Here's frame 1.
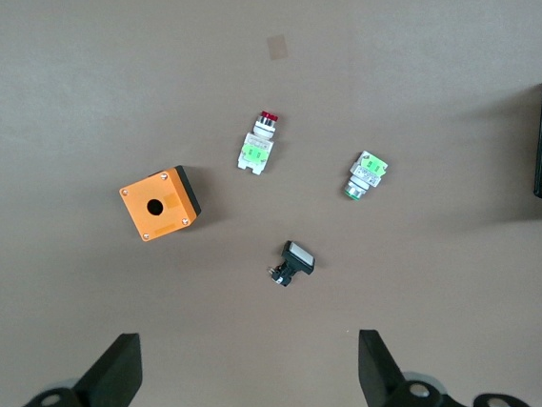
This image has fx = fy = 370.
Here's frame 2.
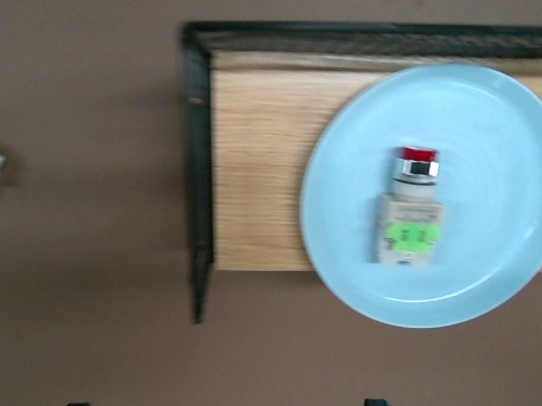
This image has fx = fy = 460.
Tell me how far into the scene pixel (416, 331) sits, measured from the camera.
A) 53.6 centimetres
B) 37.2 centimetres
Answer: A
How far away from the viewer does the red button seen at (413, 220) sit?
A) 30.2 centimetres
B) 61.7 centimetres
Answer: A
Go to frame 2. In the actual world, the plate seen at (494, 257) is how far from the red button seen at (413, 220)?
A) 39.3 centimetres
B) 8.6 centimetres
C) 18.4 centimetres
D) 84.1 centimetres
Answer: B
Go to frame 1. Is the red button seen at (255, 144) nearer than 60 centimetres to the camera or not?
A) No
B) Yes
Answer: B
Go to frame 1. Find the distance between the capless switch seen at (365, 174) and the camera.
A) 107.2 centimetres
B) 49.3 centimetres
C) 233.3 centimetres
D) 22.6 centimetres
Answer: B
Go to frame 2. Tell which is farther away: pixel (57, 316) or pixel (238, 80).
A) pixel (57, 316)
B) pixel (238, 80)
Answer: A
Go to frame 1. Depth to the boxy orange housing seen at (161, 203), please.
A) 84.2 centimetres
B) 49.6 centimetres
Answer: B
